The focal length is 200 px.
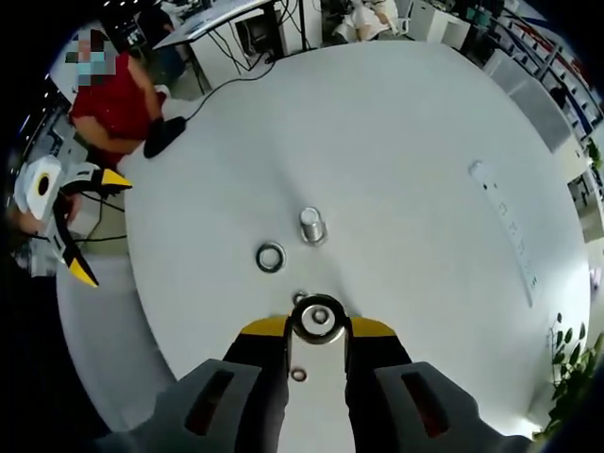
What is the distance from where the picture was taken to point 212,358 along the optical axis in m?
0.204

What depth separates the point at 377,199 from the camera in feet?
0.790

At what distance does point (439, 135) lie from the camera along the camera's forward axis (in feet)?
0.859

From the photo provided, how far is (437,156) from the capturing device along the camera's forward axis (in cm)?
25.2

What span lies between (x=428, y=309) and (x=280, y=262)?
0.192 meters

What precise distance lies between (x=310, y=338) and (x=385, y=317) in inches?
5.17

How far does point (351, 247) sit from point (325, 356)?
0.133m

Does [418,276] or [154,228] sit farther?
[154,228]

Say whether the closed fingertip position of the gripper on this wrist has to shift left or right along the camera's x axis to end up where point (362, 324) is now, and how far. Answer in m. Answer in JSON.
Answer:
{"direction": "right", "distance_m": 0.022}

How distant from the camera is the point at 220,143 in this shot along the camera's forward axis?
0.930ft

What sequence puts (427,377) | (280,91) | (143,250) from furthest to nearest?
(280,91), (143,250), (427,377)

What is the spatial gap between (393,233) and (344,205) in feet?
0.226

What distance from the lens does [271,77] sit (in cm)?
32.3

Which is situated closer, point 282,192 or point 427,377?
point 427,377

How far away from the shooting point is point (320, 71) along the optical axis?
31.9 centimetres

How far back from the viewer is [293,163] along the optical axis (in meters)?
0.262

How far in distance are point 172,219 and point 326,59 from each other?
455mm

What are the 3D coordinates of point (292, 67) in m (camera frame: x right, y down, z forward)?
(-0.037, -0.357, 0.330)

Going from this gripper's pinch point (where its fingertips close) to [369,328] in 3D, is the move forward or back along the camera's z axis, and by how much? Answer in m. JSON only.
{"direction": "back", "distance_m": 0.041}

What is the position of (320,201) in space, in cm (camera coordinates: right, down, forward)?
(1.4, -3.6, 24.5)

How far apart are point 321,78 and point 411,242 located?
33.9 cm

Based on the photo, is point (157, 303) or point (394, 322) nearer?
point (394, 322)

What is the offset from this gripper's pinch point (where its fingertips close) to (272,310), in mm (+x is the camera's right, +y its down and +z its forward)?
(-47, 30, 92)

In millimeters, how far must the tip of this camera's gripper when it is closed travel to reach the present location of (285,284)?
103

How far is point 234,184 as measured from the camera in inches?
10.28

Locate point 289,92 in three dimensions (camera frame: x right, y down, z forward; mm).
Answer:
(-37, -256, 304)

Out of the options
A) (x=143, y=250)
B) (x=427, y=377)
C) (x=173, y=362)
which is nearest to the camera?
(x=427, y=377)
